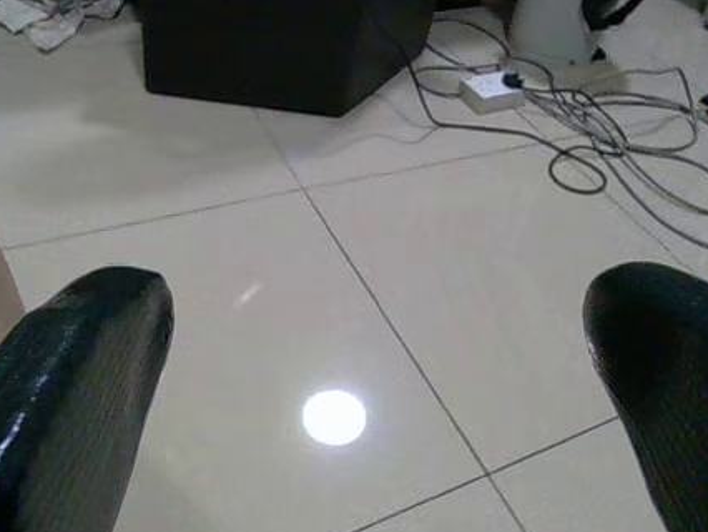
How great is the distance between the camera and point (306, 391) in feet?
2.927

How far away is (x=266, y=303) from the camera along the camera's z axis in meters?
0.978

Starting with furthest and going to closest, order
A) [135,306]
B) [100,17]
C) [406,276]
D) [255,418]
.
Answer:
1. [100,17]
2. [406,276]
3. [255,418]
4. [135,306]

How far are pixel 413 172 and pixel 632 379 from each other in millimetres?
1163

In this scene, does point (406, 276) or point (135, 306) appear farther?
point (406, 276)

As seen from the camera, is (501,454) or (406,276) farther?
(406,276)

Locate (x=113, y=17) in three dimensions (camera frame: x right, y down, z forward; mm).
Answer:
(-526, -544, 1456)

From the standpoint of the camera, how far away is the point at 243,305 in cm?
96.9

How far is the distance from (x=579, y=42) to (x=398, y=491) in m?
1.173

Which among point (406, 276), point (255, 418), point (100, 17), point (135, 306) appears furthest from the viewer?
point (100, 17)

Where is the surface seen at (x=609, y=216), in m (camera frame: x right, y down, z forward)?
(0.458, -0.088, 1.239)

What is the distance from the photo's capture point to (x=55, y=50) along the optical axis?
133.9 cm

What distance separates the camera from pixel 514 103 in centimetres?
144.8

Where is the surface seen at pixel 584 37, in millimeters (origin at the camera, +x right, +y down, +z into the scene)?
(524, -521, 1551)

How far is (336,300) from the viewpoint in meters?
1.004

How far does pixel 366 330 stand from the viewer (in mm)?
974

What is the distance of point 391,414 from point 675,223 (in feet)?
2.311

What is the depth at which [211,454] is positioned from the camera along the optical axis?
814 mm

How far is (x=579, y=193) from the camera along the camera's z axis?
4.181ft

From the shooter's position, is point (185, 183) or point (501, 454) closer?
point (501, 454)

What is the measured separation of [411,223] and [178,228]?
1.244ft

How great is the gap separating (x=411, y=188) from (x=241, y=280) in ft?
1.223

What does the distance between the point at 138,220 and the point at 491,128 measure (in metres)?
0.726
